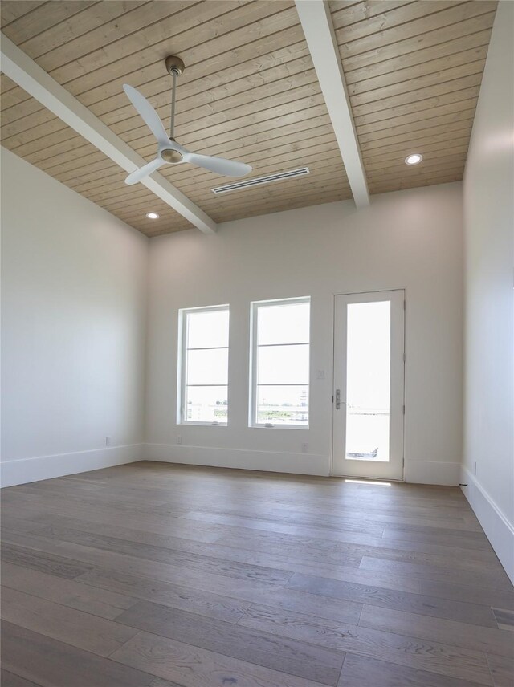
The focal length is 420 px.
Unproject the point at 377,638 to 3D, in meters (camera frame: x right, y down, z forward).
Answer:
(0.48, 1.19, 1.68)

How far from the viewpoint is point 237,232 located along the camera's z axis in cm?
599

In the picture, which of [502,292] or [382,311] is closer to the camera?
[502,292]

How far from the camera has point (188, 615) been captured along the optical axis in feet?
6.01

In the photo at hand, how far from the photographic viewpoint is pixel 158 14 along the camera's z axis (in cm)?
294

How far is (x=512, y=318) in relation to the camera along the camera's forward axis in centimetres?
234

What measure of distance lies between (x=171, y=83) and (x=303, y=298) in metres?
2.90

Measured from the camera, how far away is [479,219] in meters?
3.56

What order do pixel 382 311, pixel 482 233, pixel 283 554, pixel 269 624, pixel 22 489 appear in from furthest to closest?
1. pixel 382 311
2. pixel 22 489
3. pixel 482 233
4. pixel 283 554
5. pixel 269 624

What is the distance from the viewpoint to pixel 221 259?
238 inches

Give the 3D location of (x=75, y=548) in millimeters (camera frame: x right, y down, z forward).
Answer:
(-1131, 1276, 2598)

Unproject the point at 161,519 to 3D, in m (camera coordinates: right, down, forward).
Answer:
(-0.73, 1.35, 3.19)

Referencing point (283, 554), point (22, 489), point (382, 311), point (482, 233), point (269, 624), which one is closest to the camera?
point (269, 624)

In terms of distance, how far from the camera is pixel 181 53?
3.23 meters

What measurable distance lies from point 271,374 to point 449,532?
3.08 m

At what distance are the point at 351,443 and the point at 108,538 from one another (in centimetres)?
310

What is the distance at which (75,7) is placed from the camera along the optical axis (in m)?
2.93

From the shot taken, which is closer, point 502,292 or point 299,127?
point 502,292

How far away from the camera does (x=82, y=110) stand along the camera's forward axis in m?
3.82

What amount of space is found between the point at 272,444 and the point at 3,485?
9.89 feet

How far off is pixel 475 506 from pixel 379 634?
2189mm

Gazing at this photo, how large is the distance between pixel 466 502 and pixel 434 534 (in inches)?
42.2

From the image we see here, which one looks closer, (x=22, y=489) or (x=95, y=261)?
(x=22, y=489)
